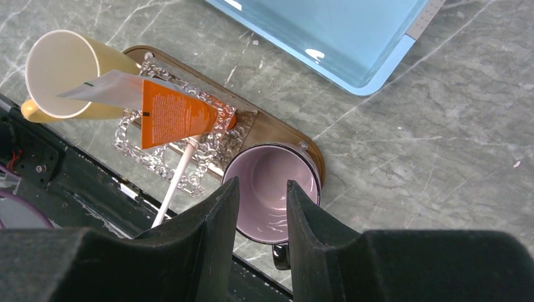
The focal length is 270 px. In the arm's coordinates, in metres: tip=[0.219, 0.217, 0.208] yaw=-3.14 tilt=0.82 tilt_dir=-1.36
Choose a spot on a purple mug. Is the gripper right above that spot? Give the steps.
Purple mug: pixel (269, 163)
Going straight down, the gripper lands at: (298, 156)
Gap right in the image ≈ -0.032 m
Gap up in the image ≈ -0.008 m
Image right, in the arm's axes = (cos(yaw), sin(yaw)) = (cos(-3.14), sin(-3.14)) = (-1.000, -0.002)
Image up, in the arm's axes = (-sin(yaw), cos(yaw)) = (0.002, -1.000)
Move = gap right × image right + gap up × image up = -0.032 × (-1.000, -0.002) + (-0.008) × (0.002, -1.000) = (0.032, 0.008) m
Goal = tip + move = (0.219, 0.217) + (0.032, 0.008) = (0.251, 0.225) m
Distance to move = √(0.032² + 0.008²) = 0.033 m
Lined up (within 0.02 m)? 0.033 ≥ 0.02, so no
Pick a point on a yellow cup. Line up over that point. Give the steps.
Yellow cup: pixel (69, 59)
Going straight down, the gripper lands at: (298, 156)
Gap right in the image ≈ -0.227 m
Gap up in the image ≈ 0.102 m
Image right, in the arm's axes = (cos(yaw), sin(yaw)) = (cos(-3.14), sin(-3.14)) = (-1.000, -0.002)
Image up, in the arm's axes = (-sin(yaw), cos(yaw)) = (0.002, -1.000)
Move = gap right × image right + gap up × image up = -0.227 × (-1.000, -0.002) + 0.102 × (0.002, -1.000) = (0.227, -0.102) m
Goal = tip + move = (0.219, 0.217) + (0.227, -0.102) = (0.446, 0.115) m
Distance to move = √(0.227² + (-0.102)²) = 0.249 m
Lined up to begin with (within 0.02 m)? 0.249 ≥ 0.02, so no
